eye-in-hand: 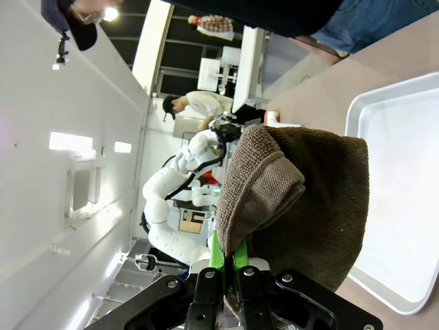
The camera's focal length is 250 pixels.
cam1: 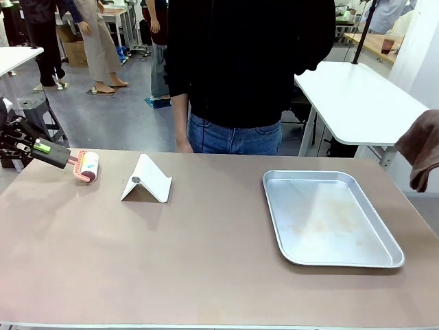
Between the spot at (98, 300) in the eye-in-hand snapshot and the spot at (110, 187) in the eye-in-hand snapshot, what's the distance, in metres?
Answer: 1.91m.
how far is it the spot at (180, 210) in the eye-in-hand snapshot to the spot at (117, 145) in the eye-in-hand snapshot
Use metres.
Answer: 1.86m.
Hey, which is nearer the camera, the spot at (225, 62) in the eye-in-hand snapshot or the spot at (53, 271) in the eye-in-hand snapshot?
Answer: The spot at (53, 271) in the eye-in-hand snapshot.
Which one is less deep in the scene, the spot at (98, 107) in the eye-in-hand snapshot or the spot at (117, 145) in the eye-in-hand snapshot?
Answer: The spot at (98, 107) in the eye-in-hand snapshot.
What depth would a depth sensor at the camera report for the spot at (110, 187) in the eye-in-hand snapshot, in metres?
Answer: 4.00m.
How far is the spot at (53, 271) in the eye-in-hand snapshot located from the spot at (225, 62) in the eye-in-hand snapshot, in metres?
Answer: 4.92m.
